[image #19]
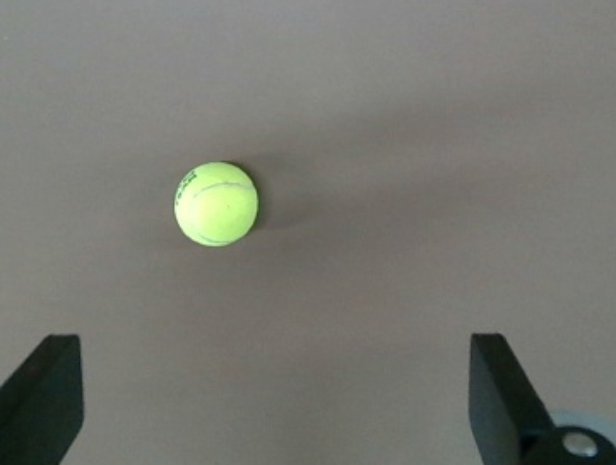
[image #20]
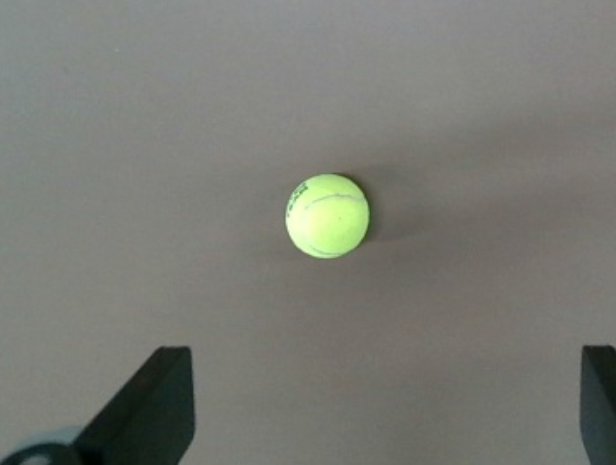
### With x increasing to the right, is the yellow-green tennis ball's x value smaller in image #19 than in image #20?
yes

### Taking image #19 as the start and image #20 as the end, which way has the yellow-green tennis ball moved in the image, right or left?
right

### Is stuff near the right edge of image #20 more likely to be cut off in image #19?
no

